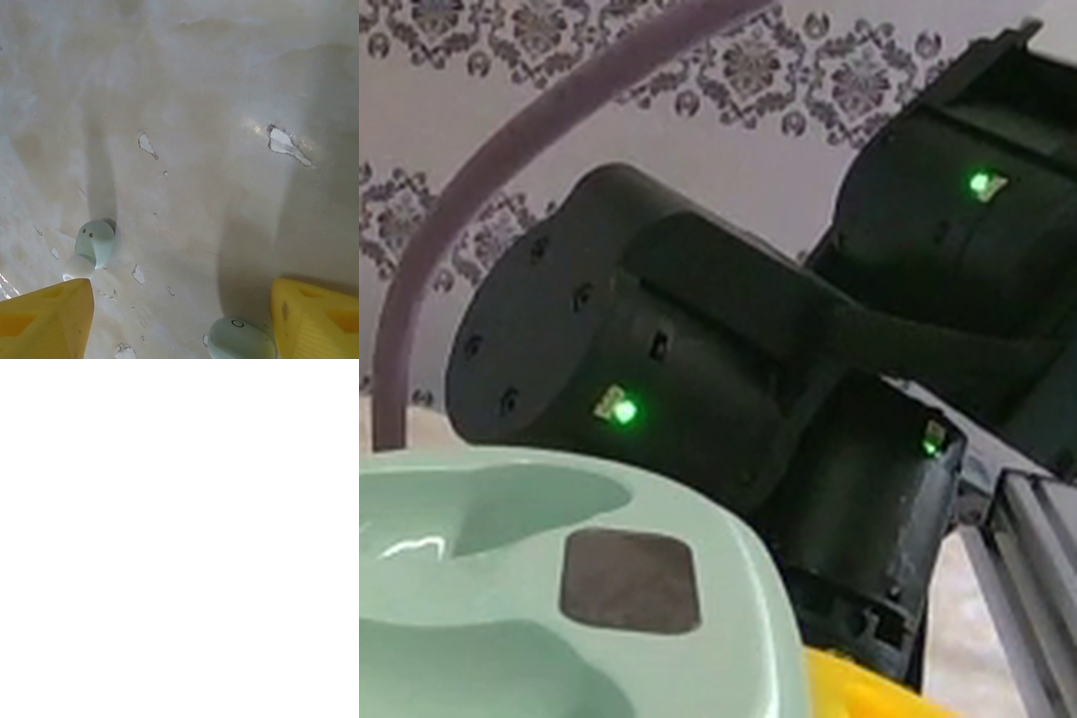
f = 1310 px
Q1. which one closer to camera, the mint green charging case at 452,696 or the surface at 972,282?
A1. mint green charging case at 452,696

Q2. I'd like to know the distance between the surface at 972,282 and the mint green charging case at 452,696. Use centimeters. Just the number.
A2. 22.9

Q3. Estimate depth: the surface at 546,421. Use centimeters. Just the number.
A3. 26.2

Q4. How far does the camera sit from the surface at 586,319 in centimeters? Just the number.
A4. 26.4

Q5. Depth to the surface at 1028,414, please. Use centimeters. Just the number.
A5. 29.2

Q6. Tell me the distance from the viewpoint to the surface at 731,702. Use centimeters. Just the number.
A6. 7.9

